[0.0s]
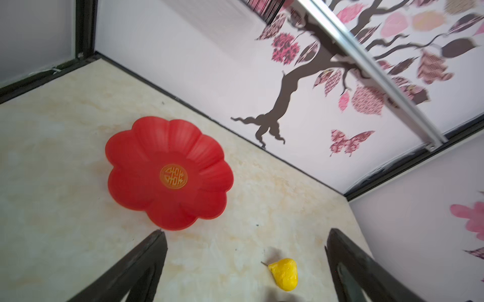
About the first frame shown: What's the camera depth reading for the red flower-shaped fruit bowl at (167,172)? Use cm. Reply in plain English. The camera depth at the red flower-shaped fruit bowl at (167,172) is 38.3 centimetres.
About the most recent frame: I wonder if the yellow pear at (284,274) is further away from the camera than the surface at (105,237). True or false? True.
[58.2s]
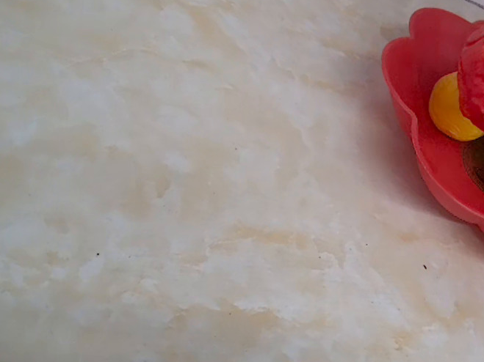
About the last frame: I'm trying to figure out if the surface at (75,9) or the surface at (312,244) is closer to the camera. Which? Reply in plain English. When the surface at (75,9) and the surface at (312,244) are compared by distance to the camera, the closer is the surface at (312,244).
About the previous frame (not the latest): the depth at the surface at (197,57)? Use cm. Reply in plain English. The camera depth at the surface at (197,57) is 51.0 centimetres.
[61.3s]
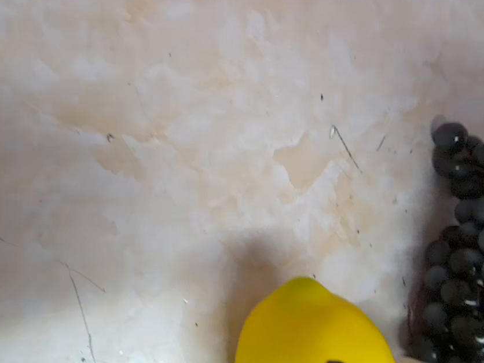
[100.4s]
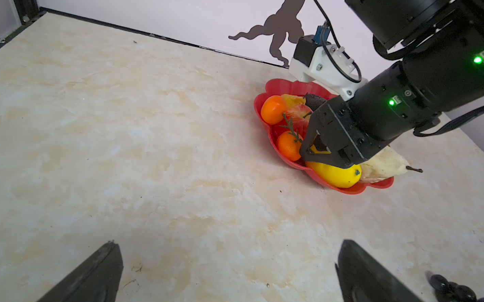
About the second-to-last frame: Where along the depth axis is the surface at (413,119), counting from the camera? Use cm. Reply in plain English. The surface at (413,119) sits 30.7 centimetres from the camera.
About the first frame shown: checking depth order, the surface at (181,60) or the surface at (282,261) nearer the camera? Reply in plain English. Comparing the surface at (181,60) and the surface at (282,261), the smaller distance from the camera belongs to the surface at (282,261).
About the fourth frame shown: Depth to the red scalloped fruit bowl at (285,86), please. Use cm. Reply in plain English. Relative to the camera, the red scalloped fruit bowl at (285,86) sits at a depth of 45.7 centimetres.
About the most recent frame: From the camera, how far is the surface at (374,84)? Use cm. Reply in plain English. As far as I can tell, the surface at (374,84) is 22.2 centimetres from the camera.
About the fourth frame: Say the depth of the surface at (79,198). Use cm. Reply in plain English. The image puts the surface at (79,198) at a depth of 25.3 centimetres.
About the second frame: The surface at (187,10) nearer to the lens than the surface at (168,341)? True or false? False.
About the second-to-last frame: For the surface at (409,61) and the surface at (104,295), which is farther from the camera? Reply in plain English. Between the surface at (409,61) and the surface at (104,295), the greater distance from the camera belongs to the surface at (409,61).
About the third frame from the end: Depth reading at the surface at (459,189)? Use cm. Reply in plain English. The surface at (459,189) appears at a camera distance of 35.6 centimetres.
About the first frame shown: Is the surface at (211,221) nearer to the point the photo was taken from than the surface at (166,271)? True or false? False.
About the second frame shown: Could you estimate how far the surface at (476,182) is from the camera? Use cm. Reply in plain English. Along the camera's viewing axis, the surface at (476,182) is 36.6 centimetres out.
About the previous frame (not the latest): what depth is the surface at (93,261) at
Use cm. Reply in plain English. The distance from the camera to the surface at (93,261) comes out to 16.5 centimetres.
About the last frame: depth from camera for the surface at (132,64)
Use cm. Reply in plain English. The z-distance from the camera to the surface at (132,64) is 42.1 centimetres.
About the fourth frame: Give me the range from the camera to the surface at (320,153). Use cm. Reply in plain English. The depth of the surface at (320,153) is 32.0 centimetres.
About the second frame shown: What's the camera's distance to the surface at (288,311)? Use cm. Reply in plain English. The camera depth at the surface at (288,311) is 26.5 centimetres.
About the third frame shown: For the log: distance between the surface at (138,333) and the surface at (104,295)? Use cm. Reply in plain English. The actual distance between the surface at (138,333) and the surface at (104,295) is close to 2.5 centimetres.
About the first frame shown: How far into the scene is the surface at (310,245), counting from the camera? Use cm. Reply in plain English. The depth of the surface at (310,245) is 49.8 centimetres.
